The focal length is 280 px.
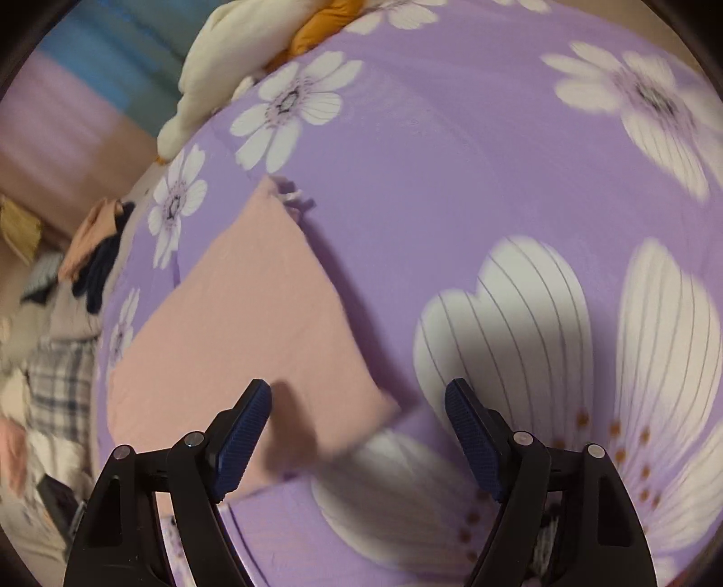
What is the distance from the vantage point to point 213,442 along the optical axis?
2.78 inches

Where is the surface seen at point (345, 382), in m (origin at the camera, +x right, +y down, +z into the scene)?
(-0.007, 0.032, 0.124)

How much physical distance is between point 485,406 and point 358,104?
29.0 cm

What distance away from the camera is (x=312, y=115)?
0.881ft

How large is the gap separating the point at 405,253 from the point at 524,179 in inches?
3.34

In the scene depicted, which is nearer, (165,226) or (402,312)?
(402,312)

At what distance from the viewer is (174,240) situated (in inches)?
15.16

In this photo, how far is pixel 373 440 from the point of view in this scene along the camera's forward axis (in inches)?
4.59

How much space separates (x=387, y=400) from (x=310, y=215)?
0.511ft

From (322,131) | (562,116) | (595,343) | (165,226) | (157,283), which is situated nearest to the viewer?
(595,343)

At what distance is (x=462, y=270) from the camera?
12.8 centimetres

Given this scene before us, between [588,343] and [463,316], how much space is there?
0.193ft

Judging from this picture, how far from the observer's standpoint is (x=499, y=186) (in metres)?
0.13

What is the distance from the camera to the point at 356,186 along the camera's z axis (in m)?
0.19

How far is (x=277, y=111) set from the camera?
31.5cm

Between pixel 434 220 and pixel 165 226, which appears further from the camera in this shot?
pixel 165 226

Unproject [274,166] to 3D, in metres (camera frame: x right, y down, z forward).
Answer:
(-0.100, -0.167, 0.282)

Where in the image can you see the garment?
(244, 316)
